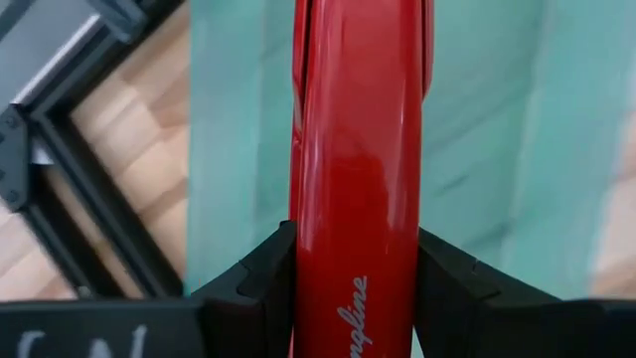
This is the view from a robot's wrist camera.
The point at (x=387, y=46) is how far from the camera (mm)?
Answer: ~78 mm
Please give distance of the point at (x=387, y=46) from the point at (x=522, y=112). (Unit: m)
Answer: ~0.152 m
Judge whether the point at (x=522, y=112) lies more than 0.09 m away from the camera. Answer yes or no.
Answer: Yes
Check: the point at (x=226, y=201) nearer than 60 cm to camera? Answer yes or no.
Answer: Yes
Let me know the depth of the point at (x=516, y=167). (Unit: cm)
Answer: ~19.3 cm
